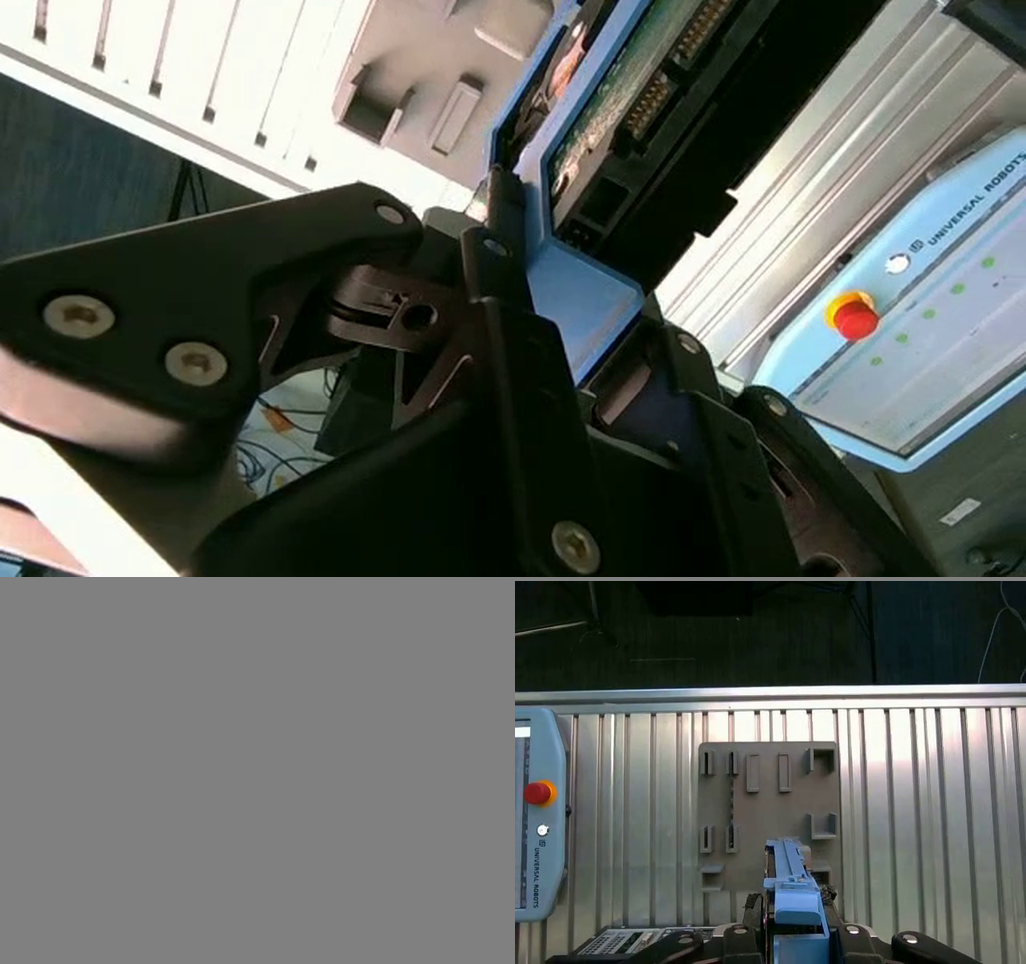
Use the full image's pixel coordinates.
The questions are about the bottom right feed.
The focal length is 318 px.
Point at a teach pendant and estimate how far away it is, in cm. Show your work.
Location: (539, 813)
Edges: (541, 708), (541, 919)
Size in pixels = 919 - 708 = 211 px
True size ≈ 28.7 cm
Depth = focal length · true size / size in pixels = 318 · 28.7 / 211 = 43.3 cm
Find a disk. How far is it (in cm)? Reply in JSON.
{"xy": [790, 884], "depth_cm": 14.3}
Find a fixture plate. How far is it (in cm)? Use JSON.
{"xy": [770, 813], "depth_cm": 46.2}
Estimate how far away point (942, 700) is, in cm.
48.4
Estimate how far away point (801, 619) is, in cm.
131.3
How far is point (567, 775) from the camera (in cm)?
46.9
